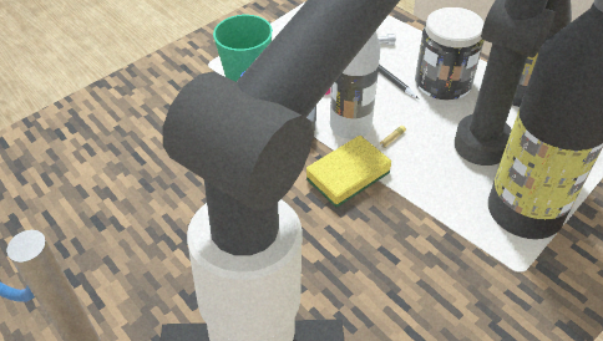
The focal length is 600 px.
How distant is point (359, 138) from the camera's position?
2.654 feet

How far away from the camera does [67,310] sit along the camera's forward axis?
42.2 cm

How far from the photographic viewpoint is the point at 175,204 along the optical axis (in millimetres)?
772

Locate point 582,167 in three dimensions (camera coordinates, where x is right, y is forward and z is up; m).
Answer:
(0.286, 0.641, 0.004)

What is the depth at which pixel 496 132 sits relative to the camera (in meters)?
0.779

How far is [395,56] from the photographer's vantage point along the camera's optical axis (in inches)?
37.69

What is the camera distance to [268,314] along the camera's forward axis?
1.200 ft

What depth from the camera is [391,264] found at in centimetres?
71.6

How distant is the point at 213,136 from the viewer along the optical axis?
0.286 m

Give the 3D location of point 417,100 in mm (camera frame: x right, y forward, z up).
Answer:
(169, 892, 103)

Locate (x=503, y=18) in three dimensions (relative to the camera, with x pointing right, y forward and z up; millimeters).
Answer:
(217, 659, 165)

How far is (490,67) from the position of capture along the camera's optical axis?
715 mm

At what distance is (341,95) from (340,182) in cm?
11.5

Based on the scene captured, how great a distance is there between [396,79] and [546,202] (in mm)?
307
